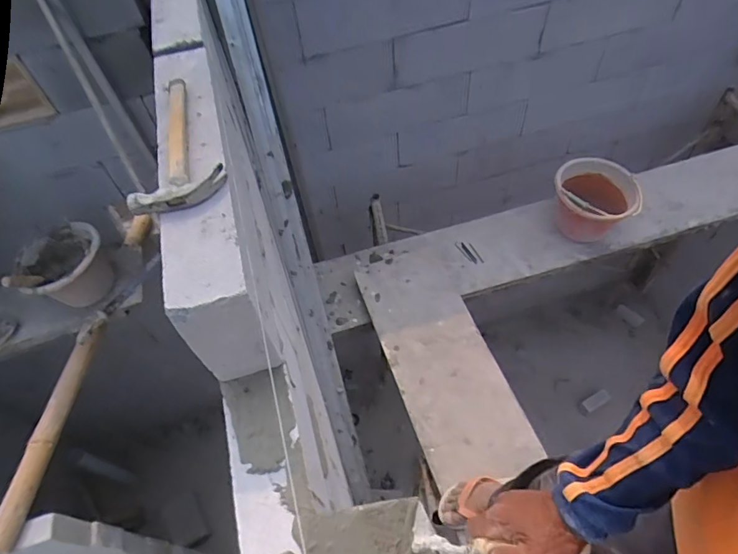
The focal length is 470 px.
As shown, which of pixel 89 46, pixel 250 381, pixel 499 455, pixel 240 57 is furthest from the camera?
pixel 89 46

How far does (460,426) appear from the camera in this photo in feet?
4.453

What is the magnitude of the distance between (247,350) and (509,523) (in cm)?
39.2

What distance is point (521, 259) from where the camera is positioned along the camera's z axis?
1.808m

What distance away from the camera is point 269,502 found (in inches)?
23.85

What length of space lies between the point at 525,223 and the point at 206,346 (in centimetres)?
151.8

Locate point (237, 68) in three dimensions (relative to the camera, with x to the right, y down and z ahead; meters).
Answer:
(-0.329, -0.522, 1.165)

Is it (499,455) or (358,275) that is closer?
(499,455)

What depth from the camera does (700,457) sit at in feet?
1.292

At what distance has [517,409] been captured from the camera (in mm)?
1380

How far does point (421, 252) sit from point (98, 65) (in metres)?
1.242

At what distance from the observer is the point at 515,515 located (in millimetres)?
476

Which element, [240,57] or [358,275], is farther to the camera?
[358,275]

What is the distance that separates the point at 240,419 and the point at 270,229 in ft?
1.991

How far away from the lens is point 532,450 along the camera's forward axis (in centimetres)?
129.7

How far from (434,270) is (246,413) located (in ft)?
3.637

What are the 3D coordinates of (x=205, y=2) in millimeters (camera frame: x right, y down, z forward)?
(-398, -668, 1135)

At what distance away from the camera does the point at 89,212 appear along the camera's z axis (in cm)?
191.7

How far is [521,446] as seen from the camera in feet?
4.277

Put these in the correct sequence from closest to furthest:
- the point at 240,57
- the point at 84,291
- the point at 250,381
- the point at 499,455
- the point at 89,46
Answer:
the point at 250,381
the point at 240,57
the point at 499,455
the point at 89,46
the point at 84,291

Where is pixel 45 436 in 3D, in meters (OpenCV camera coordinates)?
(-1.069, 0.528, 1.540)

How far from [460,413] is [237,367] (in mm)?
883
